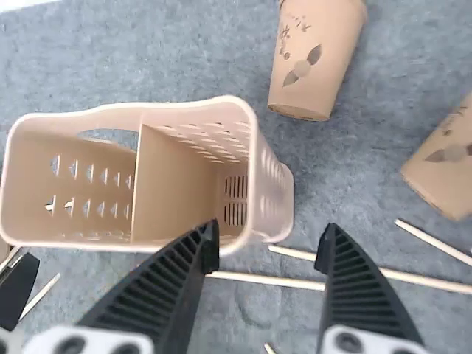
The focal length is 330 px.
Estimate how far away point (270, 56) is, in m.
0.34
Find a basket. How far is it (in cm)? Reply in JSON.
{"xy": [144, 212], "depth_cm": 21.7}
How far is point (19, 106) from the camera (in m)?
0.44
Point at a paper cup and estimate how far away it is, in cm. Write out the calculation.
Position in the image: (318, 33)
Endpoints: (275, 52), (348, 61)
Apparent size = √((348 - 275)² + (61 - 52)²) = 74 px
Physical size ≈ 6.0 cm
Distance from the camera = focal length × physical size / apparent size = 330 × 6.0 / 74 = 26.8 cm
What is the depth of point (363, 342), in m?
0.07
